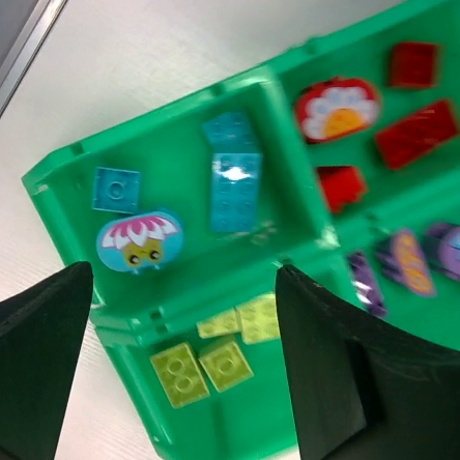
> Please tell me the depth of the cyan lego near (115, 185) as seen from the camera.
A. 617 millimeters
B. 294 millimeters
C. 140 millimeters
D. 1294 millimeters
B
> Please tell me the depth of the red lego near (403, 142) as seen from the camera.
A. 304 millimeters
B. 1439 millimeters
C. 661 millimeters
A
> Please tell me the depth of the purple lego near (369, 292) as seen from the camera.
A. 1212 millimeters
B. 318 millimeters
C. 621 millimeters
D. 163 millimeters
B
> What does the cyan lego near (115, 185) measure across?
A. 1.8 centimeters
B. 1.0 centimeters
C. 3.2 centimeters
C
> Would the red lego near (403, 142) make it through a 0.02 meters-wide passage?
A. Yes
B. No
B
